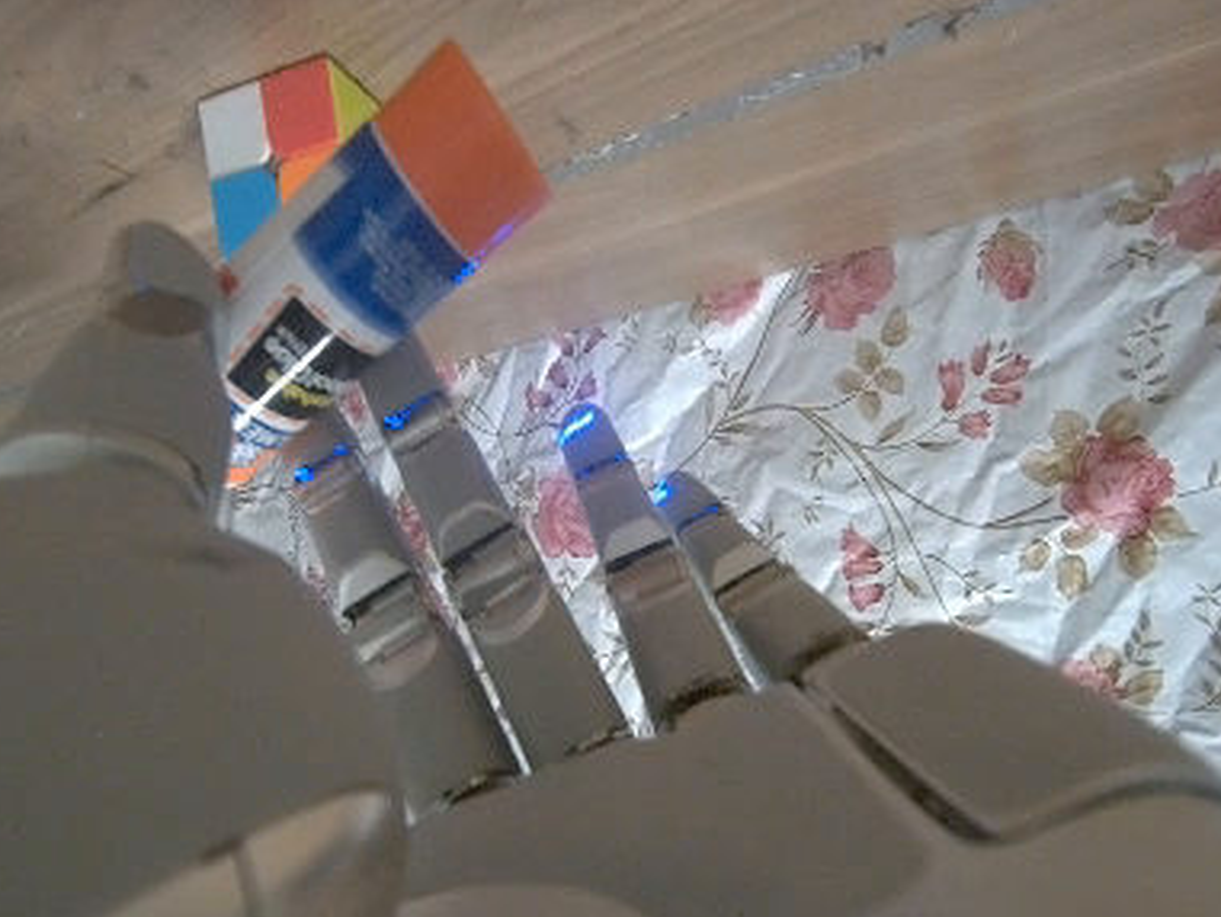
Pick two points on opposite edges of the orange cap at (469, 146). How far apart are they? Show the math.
True size ≈ 1.6 cm
Edges: (413, 184), (507, 122)
Apparent size = √((507 − 413)² + (184 − 122)²) = 113 px
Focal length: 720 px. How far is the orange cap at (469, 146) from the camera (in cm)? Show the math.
Depth = focal length × true size ÷ apparent size = 720 × 1.6 ÷ 113 = 10.2 cm
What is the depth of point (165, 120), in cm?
23.7
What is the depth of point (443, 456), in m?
0.133
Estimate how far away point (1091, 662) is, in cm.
45.0
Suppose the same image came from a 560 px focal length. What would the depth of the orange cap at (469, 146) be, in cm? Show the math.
Depth = focal length × true size ÷ apparent size = 560 × 1.6 ÷ 113 = 7.9 cm
